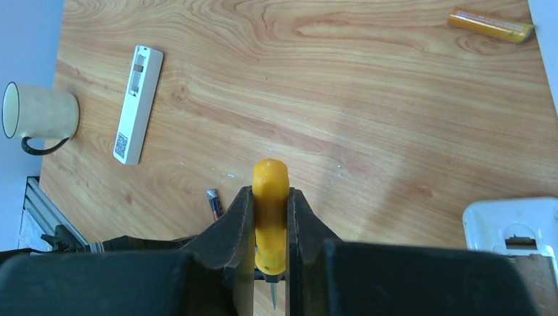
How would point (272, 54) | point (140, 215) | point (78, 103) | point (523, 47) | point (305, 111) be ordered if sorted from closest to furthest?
point (523, 47) < point (305, 111) < point (272, 54) < point (140, 215) < point (78, 103)

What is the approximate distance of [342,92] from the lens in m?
0.24

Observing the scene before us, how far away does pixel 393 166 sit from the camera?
217 mm

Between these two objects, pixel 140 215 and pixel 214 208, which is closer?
pixel 214 208

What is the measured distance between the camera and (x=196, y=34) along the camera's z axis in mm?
343

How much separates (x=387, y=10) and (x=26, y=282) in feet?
0.81

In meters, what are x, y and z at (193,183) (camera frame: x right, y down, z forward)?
(-0.096, 0.028, 0.340)

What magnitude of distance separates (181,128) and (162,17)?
0.15 meters

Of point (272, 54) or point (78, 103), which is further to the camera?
point (78, 103)

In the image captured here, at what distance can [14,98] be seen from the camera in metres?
0.47

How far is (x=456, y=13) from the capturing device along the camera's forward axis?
19.1cm

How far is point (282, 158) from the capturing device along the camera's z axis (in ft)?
0.89

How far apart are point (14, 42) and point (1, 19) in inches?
1.59

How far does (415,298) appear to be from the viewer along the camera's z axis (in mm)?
32

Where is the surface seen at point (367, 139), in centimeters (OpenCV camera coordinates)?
(6.5, -1.4, 22.8)

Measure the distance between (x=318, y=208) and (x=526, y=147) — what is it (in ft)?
0.45

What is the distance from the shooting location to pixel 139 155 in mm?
400

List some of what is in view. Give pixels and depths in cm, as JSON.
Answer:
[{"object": "yellow-handled screwdriver", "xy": [270, 184], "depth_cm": 12.5}, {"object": "white remote", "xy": [138, 105], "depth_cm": 37.5}, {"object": "cream mug", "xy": [40, 114], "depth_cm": 46.5}]
